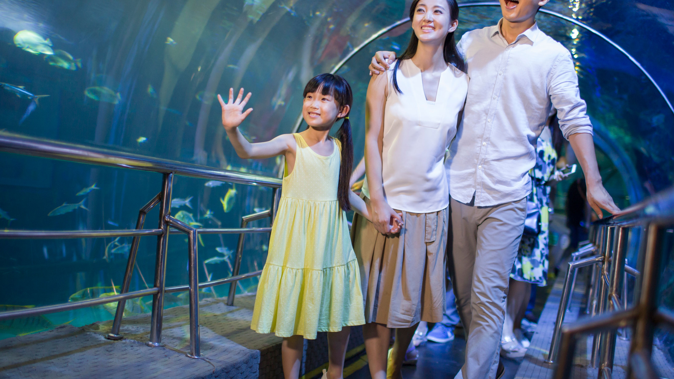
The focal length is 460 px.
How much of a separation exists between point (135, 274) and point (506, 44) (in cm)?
742

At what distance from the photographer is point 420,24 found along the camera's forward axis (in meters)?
2.23

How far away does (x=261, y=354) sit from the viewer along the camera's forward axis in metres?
2.25

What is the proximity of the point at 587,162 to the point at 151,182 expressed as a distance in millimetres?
11748

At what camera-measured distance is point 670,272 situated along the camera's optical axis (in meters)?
4.97

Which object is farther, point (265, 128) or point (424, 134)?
point (265, 128)

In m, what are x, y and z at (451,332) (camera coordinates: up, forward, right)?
(-1.16, 3.68, 0.93)

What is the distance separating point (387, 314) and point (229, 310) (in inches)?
49.3

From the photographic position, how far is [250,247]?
7.47m

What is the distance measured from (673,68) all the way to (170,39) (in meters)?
6.24

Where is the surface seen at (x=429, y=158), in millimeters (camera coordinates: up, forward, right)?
(151, 2191, 447)

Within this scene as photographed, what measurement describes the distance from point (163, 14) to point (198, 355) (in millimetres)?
5364

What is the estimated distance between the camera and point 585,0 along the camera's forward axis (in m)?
4.94

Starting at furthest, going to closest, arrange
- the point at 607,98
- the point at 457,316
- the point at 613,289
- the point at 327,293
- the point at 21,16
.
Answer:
the point at 607,98, the point at 21,16, the point at 457,316, the point at 327,293, the point at 613,289

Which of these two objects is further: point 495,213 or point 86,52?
point 86,52

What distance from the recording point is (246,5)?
19.5ft

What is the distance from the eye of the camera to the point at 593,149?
7.06 ft

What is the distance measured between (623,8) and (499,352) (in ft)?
13.9

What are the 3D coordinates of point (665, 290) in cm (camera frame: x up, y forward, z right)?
(-111, 487, 361)

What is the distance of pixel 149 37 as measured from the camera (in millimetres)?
6528

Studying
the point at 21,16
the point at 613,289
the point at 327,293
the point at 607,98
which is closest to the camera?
the point at 613,289

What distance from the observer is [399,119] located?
7.28 ft

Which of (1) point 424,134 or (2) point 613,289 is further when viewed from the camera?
(1) point 424,134
